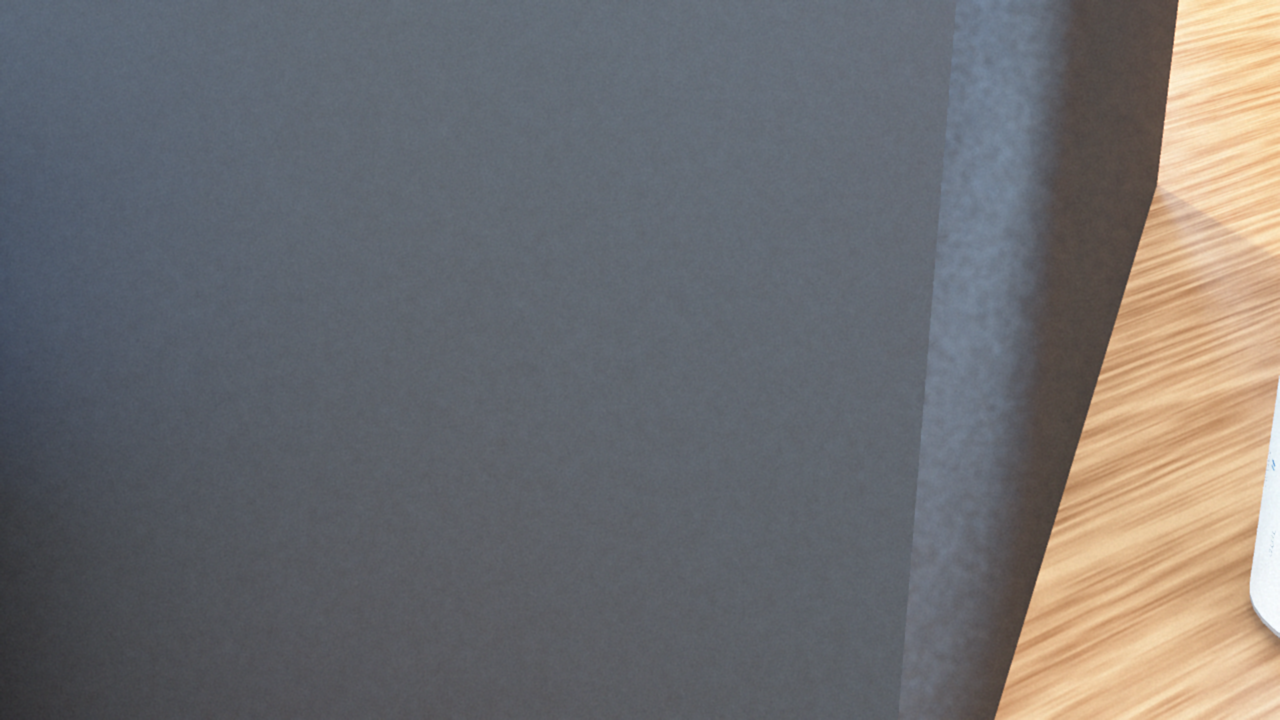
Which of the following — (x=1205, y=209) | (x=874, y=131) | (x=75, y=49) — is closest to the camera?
(x=874, y=131)

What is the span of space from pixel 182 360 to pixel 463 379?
3.6 cm

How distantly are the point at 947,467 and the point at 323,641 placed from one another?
0.265ft

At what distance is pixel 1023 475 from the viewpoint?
399mm

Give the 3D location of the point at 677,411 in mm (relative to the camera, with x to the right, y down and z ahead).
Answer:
(4, 6, 279)

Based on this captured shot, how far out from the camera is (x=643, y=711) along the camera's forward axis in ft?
0.971

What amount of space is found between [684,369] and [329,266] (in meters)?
0.044

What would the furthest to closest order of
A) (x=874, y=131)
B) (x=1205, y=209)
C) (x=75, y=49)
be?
(x=1205, y=209) > (x=75, y=49) > (x=874, y=131)

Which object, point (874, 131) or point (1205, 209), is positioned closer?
point (874, 131)

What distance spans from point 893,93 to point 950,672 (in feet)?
0.345

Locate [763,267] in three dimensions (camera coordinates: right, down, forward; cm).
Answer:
(1.4, -1.0, 26.9)

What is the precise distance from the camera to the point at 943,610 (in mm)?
316

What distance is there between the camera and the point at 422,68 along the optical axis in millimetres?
272

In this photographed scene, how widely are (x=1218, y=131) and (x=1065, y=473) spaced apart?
255 millimetres

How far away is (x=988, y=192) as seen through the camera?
0.987 ft

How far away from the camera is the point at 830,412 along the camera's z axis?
0.274 meters

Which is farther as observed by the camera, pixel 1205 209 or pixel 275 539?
pixel 1205 209

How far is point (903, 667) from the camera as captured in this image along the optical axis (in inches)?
11.20

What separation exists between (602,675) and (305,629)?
0.128ft

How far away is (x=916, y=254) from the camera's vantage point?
0.865 feet

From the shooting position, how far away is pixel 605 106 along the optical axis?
0.268 metres

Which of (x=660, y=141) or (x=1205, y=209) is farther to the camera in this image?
(x=1205, y=209)

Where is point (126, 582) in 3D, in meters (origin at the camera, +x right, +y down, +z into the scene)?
(-0.065, 0.028, 0.311)
